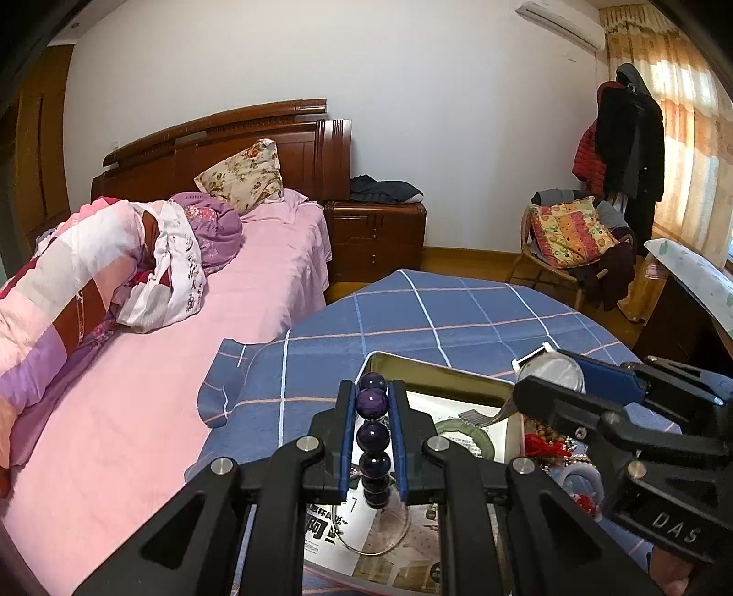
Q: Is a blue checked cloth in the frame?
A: Yes.
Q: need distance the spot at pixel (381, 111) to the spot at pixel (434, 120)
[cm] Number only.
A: 33.4
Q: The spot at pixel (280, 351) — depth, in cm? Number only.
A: 30.8
